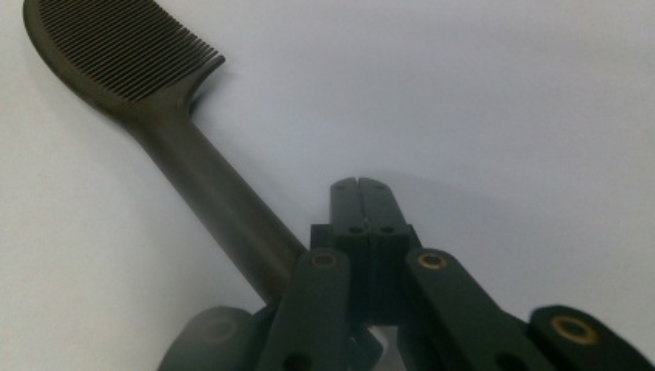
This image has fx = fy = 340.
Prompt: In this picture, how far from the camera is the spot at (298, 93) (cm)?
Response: about 12.8 centimeters

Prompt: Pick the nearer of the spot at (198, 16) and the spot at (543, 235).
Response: the spot at (543, 235)

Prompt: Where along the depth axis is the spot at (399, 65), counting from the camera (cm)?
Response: about 12.9 centimeters

